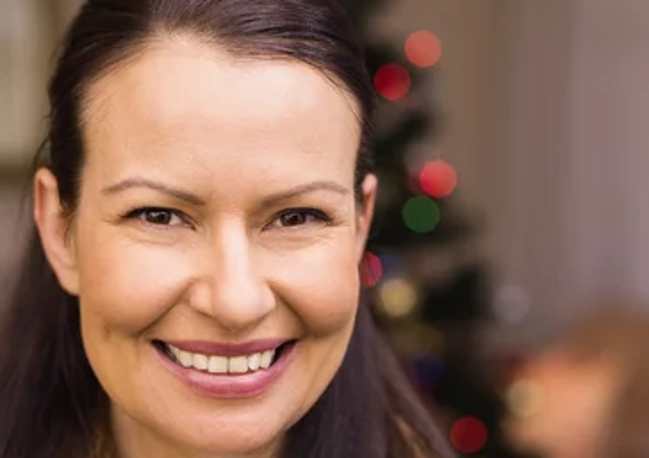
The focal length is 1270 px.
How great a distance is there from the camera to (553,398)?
3.72m

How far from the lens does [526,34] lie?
15.4 feet

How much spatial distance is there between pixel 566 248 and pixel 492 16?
91 cm

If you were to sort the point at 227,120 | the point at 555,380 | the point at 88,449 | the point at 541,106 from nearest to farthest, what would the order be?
the point at 227,120, the point at 88,449, the point at 555,380, the point at 541,106

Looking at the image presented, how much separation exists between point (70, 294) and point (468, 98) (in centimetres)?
385

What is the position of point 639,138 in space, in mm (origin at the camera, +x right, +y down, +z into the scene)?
(1138, -329, 4601)

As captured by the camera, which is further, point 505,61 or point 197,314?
point 505,61

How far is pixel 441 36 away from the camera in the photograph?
4727 millimetres

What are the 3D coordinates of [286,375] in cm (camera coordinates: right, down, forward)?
(-3, 10, 90)

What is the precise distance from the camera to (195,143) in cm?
84

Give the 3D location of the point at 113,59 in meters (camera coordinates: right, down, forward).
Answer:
(-0.15, -0.12, 0.88)

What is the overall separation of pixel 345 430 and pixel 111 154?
0.31 meters

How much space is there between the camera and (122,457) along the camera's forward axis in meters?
1.00

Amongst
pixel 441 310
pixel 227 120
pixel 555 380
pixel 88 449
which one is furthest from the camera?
pixel 555 380

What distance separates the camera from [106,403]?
103cm

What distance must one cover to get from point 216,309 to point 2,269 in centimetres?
358

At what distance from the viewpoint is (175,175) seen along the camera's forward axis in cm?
84

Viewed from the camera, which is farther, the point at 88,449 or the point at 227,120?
the point at 88,449

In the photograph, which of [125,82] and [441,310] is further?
[441,310]

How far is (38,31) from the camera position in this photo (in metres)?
4.19

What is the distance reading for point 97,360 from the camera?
902mm

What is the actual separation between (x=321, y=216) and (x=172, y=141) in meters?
0.12

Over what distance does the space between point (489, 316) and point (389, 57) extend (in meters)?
0.68
